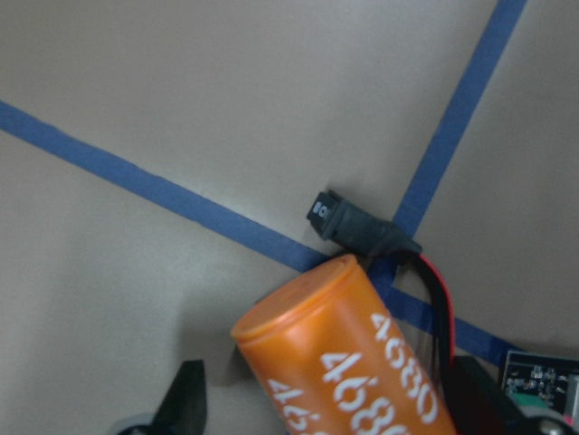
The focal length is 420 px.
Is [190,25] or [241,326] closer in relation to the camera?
[241,326]

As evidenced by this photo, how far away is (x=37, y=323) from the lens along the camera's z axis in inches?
6.61

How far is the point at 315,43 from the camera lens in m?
0.165

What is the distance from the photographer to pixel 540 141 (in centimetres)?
16.5

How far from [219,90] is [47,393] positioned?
0.460ft

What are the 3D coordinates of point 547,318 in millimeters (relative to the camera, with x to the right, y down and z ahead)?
(101, 41, 166)

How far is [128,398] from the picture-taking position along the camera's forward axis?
168 millimetres

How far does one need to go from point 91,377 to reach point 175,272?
0.055 m

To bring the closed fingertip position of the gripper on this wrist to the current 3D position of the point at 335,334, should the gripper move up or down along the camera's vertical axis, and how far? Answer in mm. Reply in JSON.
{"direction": "up", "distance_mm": 24}

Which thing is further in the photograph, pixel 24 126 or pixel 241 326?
pixel 24 126

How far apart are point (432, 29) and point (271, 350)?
0.442 feet

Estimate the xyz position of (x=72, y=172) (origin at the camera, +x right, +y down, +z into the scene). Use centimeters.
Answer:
(-8.8, -1.8, 16.7)

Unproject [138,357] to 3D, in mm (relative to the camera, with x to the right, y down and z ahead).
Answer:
(-62, 56, 168)

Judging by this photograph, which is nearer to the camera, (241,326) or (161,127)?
(241,326)

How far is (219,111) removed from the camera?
0.545 feet

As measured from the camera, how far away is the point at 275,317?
125mm

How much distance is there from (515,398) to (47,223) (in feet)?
0.627

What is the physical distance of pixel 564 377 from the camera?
15.3 centimetres

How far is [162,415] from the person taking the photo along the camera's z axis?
0.113 metres

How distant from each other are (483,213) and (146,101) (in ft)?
0.463

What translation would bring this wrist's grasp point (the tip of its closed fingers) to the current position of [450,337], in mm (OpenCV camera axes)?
(48, -12, 0)

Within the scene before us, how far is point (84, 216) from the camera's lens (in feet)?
0.549

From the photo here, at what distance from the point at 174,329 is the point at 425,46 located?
150mm

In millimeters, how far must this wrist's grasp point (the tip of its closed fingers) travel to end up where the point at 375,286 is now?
37

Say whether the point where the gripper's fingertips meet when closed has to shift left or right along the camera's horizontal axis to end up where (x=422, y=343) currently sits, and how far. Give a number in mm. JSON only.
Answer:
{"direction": "right", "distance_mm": 39}
